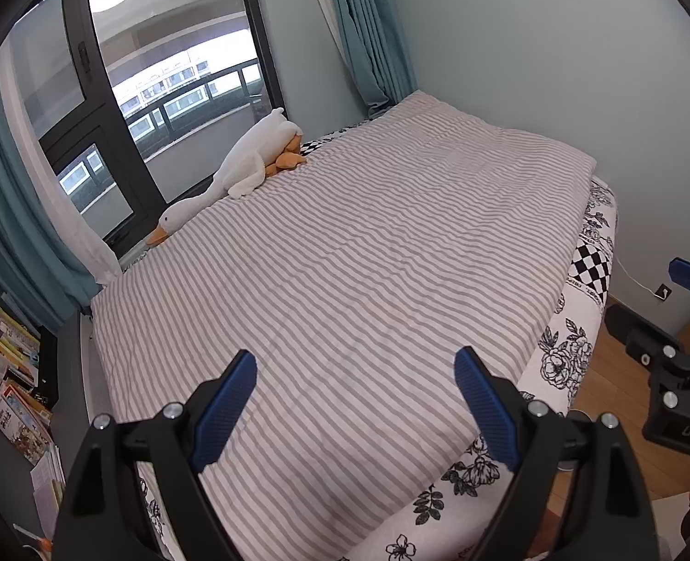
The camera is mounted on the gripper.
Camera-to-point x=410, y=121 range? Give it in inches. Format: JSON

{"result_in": 45.8}

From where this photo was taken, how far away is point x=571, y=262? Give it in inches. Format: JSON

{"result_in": 23.9}

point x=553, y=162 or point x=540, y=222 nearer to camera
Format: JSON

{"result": "point x=540, y=222"}

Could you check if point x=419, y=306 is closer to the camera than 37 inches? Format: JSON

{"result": true}

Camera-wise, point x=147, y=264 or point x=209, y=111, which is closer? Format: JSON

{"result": "point x=147, y=264"}

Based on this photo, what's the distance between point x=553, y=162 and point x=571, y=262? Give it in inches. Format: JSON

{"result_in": 18.9}

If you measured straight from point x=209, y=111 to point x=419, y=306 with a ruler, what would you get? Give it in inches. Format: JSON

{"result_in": 49.8}

